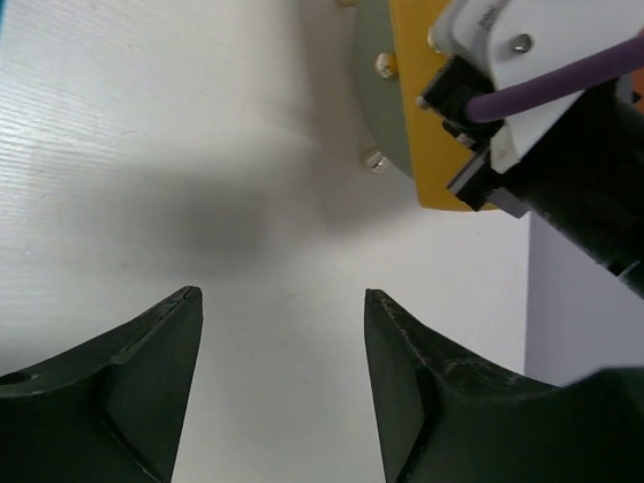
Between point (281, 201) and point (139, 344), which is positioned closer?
point (139, 344)

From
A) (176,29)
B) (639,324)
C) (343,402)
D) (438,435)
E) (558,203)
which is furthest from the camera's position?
(639,324)

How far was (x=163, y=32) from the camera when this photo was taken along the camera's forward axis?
293 millimetres

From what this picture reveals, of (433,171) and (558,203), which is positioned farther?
(433,171)

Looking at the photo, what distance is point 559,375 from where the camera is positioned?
0.77 meters

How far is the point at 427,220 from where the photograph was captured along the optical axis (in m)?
0.53

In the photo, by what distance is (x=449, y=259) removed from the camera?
1.873 feet

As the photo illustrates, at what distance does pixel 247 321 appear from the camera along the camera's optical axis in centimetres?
34.3

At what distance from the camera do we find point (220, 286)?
32.6 centimetres

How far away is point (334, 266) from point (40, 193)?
248 millimetres

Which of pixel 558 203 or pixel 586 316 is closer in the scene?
pixel 558 203

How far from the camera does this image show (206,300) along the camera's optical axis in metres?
0.32

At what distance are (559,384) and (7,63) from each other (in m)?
0.84

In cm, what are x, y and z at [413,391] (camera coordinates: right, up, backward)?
(1.7, -2.9, -8.7)

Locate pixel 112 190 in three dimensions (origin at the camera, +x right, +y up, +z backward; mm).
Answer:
(-128, 31, -269)

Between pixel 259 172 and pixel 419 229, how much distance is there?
9.26 inches

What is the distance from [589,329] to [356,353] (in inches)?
19.96

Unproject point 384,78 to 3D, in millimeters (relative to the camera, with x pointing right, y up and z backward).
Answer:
(52, 135, -381)

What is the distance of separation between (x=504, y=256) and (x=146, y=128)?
57.0 cm

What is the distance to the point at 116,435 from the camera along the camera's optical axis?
8.0cm

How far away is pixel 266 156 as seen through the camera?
0.36 metres

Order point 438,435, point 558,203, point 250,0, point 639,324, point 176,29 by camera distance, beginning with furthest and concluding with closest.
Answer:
point 639,324 > point 250,0 > point 176,29 > point 558,203 > point 438,435

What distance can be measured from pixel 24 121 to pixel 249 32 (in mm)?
180
